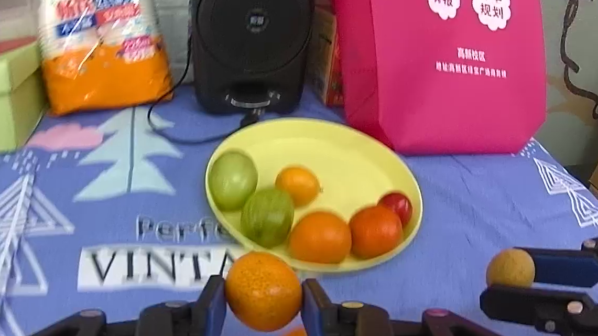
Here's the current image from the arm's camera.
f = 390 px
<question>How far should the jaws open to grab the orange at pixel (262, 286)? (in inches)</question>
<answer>1.2 in or so.</answer>
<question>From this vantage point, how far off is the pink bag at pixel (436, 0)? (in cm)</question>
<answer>That's 36.2 cm.</answer>
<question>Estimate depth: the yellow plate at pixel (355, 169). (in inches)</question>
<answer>Around 14.7 in.</answer>
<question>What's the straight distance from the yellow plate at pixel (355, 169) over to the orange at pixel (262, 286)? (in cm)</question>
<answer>~25.8 cm</answer>
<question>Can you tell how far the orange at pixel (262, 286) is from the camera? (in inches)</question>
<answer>I'd say 5.5 in.</answer>
